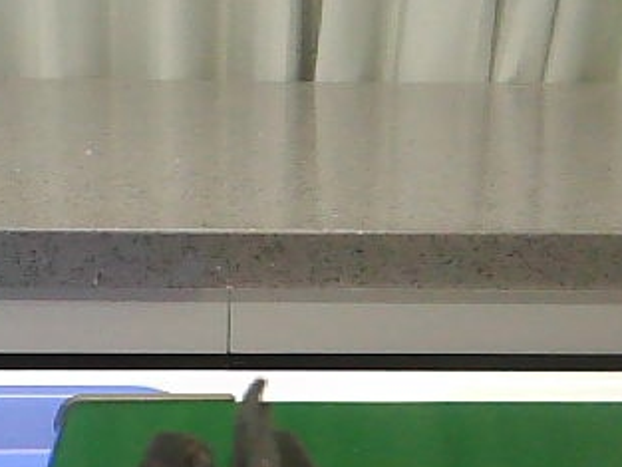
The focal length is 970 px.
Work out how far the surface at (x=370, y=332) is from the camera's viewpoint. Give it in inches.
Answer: ~24.9 inches
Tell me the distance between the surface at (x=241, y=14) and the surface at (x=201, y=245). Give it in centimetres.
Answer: ~60.8 centimetres
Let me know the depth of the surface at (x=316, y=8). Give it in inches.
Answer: ~45.7 inches
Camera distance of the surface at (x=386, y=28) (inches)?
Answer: ~46.3 inches
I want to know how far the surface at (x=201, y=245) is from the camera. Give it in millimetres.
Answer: ~600 millimetres
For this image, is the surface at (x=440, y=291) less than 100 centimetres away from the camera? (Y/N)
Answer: Y
